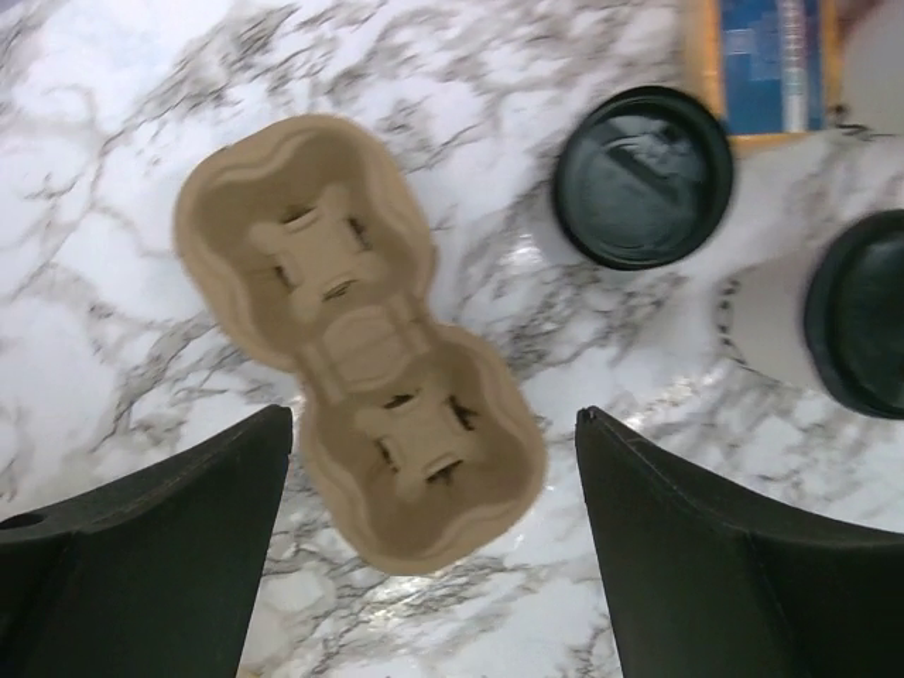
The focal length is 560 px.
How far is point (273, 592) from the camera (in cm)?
32.5
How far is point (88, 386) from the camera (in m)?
0.312
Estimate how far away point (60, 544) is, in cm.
6.2
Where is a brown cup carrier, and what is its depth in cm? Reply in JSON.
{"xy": [305, 246], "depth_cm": 29.0}
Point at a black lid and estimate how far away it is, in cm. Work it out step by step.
Position in the image: (644, 170)
Edges: (578, 247), (710, 114)
Apparent size = √((710 − 578)² + (247 − 114)²) = 187 px
Real size ≈ 9.7 cm
Depth = focal length × real size ÷ apparent size = 560 × 9.7 ÷ 187 = 29.0 cm
